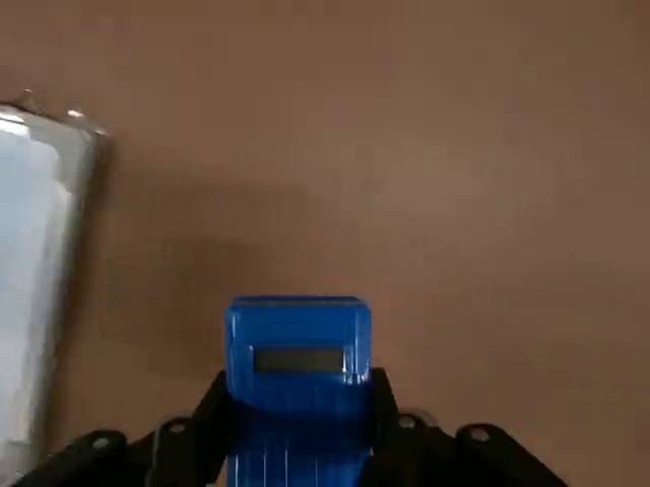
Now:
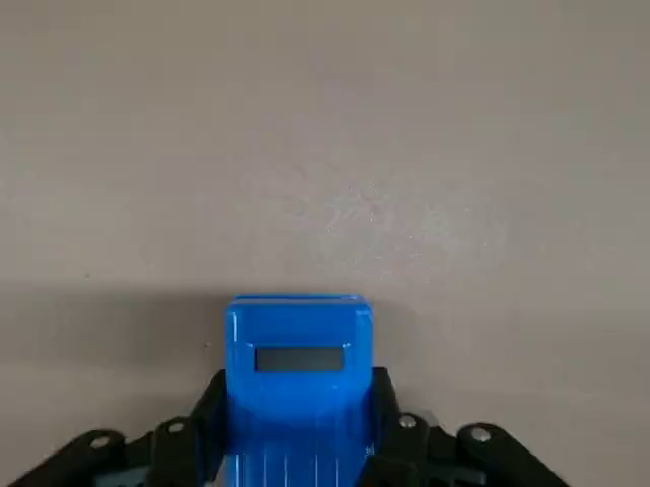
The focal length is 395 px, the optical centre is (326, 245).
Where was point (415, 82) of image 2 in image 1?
[555, 249]
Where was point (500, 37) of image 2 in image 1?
[607, 229]
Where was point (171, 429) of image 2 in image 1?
on the gripper
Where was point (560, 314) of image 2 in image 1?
[591, 378]
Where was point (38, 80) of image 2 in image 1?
[358, 217]
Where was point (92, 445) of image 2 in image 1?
on the gripper
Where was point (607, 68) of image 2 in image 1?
out of view
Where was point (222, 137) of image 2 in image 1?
[449, 263]
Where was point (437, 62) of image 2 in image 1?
[569, 239]
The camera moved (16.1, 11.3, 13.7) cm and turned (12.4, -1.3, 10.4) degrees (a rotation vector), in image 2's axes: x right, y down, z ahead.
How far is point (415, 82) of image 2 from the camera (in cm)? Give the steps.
Same point in image 1: (555, 249)
Lens distortion: small
Corrected for the turn = (555, 249) rotated by (-12.4, 1.3, -10.4) degrees = (575, 292)
Disparity in y = 292 - 82 = 210 px
Pixels from centre = 292 - 245 = 47 px
Depth = (focal length · move down - pixels from centre · move ahead) / disparity = (395 · 11.3 - 47 · 13.7) / 210 = (4463.5 - 643.9) / 210 = 3819.6 / 210 = 18.2 cm
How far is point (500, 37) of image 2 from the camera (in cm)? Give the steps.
Same point in image 1: (607, 229)
Lens distortion: small
Corrected for the turn = (607, 229) rotated by (-12.4, 1.3, -10.4) degrees = (621, 262)
Disparity in y = 262 - 37 = 225 px
Pixels from centre = 262 - 245 = 17 px
Depth = (focal length · move down - pixels from centre · move ahead) / disparity = (395 · 11.3 - 17 · 13.7) / 225 = (4463.5 - 232.9) / 225 = 4230.6 / 225 = 18.8 cm
